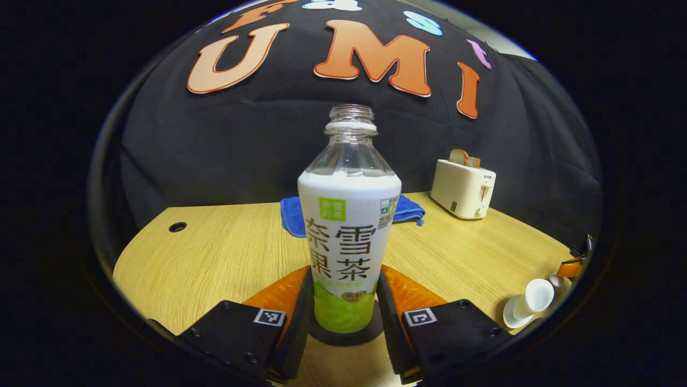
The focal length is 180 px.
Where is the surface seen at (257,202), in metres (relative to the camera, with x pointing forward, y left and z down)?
(0.141, 0.076, 0.006)

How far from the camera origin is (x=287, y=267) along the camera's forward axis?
0.073 metres

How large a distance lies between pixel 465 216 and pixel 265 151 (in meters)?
0.185

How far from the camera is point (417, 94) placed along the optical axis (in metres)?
0.132

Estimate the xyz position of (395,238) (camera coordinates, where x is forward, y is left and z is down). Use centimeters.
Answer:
(10.3, -3.4, 3.0)

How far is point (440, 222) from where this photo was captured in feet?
0.409

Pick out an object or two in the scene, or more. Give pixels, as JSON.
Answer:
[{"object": "dark round coaster", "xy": [327, 337]}, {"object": "open water bottle", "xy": [349, 226]}]

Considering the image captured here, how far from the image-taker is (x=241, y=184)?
13.0 centimetres

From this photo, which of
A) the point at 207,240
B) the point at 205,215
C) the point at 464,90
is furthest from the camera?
the point at 464,90

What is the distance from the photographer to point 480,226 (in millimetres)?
118

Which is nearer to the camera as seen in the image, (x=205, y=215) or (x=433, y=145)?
(x=205, y=215)

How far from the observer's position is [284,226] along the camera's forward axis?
0.109m

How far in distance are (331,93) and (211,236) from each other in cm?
14.9

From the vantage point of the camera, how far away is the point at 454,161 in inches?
5.87

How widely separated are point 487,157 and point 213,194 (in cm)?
37.6

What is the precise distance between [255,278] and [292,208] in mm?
69

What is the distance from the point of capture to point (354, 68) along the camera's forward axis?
0.110 m

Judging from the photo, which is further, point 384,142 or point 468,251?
point 384,142
